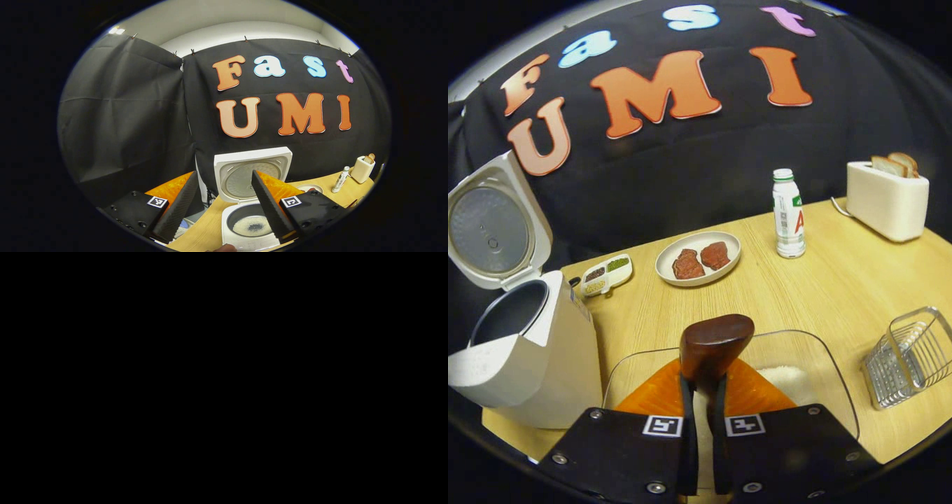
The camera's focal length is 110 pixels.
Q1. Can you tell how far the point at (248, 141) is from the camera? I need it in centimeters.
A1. 79.9 centimetres

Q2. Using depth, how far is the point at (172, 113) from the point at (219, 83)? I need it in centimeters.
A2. 46.3 centimetres

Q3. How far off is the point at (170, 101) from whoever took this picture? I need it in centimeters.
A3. 78.7 centimetres

